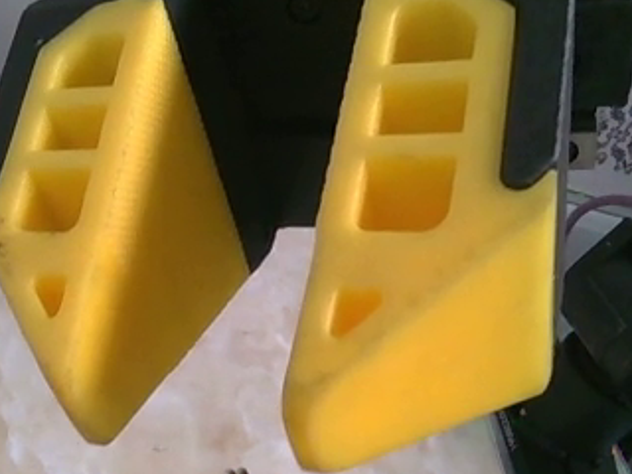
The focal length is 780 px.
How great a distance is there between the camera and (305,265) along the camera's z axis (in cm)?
54.3

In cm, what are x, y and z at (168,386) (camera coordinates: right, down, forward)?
(-8.0, 8.1, 41.5)

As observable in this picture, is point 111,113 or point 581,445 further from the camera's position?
point 581,445

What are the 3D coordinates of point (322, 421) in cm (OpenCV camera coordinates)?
(0.1, 2.0, 8.2)

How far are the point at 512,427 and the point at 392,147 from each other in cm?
43.4

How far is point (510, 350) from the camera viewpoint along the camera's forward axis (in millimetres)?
91

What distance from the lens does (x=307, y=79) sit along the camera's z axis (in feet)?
0.477

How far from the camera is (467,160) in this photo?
0.089 m

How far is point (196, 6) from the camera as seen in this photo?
0.423 feet

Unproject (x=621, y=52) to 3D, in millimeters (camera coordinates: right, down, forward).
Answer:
(50, -30, 135)

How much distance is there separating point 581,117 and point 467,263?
7.5cm

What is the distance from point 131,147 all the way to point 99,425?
0.038 m

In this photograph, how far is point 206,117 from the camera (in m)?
0.132

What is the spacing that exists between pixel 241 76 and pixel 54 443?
273mm

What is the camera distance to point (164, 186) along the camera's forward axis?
116 mm

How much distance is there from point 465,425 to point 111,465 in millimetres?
225

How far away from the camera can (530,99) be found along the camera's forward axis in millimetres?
90

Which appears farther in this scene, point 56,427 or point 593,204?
point 593,204

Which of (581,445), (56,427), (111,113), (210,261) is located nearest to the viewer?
(111,113)

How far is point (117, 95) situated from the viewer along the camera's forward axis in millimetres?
110

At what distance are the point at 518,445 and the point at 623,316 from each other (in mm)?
112

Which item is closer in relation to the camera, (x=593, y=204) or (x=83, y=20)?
(x=83, y=20)

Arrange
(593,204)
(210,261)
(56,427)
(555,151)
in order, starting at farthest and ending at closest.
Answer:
(593,204) > (56,427) > (210,261) > (555,151)
